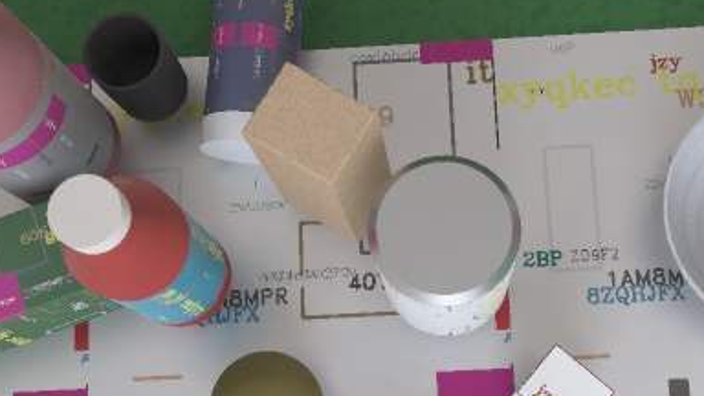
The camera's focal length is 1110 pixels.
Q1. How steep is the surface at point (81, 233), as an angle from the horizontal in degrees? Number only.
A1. 0

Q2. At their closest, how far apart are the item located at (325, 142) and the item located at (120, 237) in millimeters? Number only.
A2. 42

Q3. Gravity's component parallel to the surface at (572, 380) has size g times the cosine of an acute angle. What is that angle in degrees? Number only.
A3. 90

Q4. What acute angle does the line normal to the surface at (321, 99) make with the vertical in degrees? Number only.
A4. 0

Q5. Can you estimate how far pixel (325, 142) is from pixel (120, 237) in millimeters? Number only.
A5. 94

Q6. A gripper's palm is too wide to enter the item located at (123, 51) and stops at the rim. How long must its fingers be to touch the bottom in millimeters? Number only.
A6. 52

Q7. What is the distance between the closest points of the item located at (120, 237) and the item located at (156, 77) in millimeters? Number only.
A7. 61

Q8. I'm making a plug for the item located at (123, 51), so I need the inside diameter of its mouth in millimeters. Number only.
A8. 38

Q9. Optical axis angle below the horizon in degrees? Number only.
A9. 76

